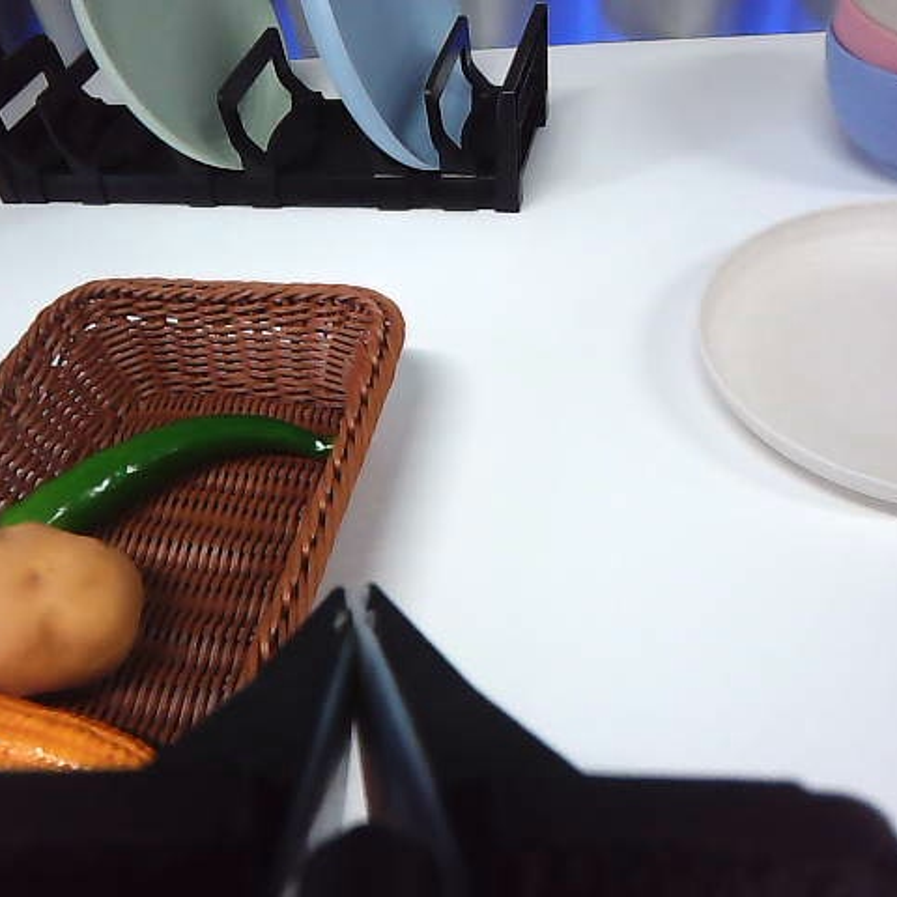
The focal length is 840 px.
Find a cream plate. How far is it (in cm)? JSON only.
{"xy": [821, 313], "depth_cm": 44.0}
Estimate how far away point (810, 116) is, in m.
0.577
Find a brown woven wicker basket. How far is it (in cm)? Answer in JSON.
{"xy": [128, 355], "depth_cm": 47.1}
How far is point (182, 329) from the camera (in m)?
0.457
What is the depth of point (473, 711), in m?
0.091
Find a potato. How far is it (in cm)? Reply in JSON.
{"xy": [32, 608], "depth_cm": 31.3}
